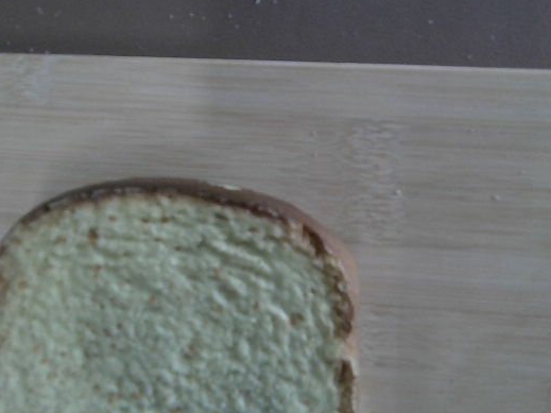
how far away is pixel (41, 144) from the camera in this shot
[inches] Roughly is fine. Just the number.
6
Q: distance between pixel (497, 294) and pixel (206, 0) (inches)? Roughly is fine. Just the number.
5
Find the distance between pixel (520, 74) and the camera. [inches] Roughly is fine. Just the number.
6
